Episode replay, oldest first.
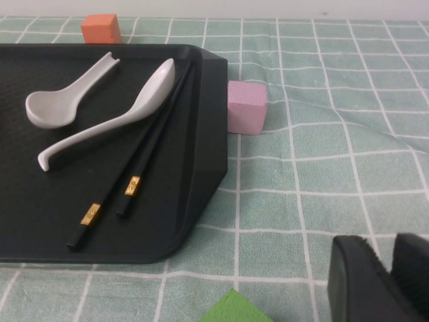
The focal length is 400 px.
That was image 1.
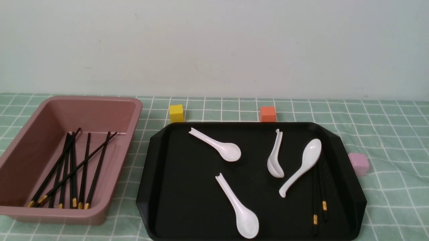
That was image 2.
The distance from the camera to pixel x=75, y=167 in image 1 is 32.9 cm.
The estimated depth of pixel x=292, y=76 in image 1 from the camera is 43.6 cm.
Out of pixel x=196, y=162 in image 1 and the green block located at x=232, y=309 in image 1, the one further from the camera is pixel x=196, y=162 in image 1.
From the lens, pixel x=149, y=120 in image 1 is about 37.2 cm away.
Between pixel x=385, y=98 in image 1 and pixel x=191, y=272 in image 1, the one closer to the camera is pixel x=191, y=272 in image 1.
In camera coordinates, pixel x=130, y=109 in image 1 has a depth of 39.0 cm.
